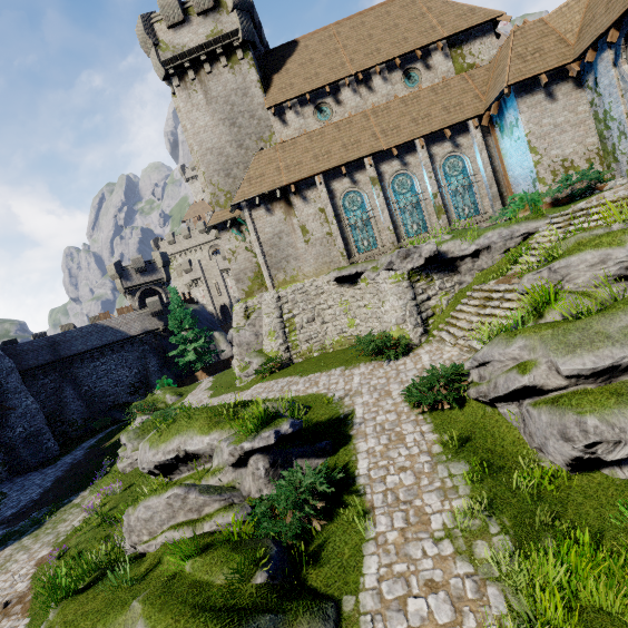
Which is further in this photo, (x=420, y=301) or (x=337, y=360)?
(x=337, y=360)

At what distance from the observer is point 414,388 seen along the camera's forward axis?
36.0 feet

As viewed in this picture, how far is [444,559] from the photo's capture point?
225 inches

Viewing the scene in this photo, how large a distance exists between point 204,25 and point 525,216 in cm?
2335

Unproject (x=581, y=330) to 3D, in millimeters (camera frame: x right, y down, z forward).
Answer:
(5039, 295, 6700)

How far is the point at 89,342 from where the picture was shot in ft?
125

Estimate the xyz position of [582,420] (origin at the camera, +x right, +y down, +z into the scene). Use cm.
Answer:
(447, 176, 597)

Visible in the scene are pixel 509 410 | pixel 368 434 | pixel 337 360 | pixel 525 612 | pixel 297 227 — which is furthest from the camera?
pixel 297 227

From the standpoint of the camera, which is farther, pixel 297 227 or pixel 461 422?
pixel 297 227

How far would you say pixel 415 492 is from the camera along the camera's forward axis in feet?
23.9

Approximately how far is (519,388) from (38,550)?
19.0 metres

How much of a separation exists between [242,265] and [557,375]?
2137 cm

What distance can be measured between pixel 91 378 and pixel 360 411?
37.3 m

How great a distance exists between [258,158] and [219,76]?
709cm

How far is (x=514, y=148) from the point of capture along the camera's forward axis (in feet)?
59.0

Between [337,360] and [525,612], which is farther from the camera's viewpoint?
[337,360]

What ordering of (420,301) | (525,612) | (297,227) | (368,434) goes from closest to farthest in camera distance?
(525,612)
(368,434)
(420,301)
(297,227)

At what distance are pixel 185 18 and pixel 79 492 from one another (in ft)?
97.6

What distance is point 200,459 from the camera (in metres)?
11.6

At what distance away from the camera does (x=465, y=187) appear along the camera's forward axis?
781 inches

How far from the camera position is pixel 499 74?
17857mm

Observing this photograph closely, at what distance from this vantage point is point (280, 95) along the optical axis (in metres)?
23.4

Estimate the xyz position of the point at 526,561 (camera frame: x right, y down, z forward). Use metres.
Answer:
(2.85, 3.32, 4.88)
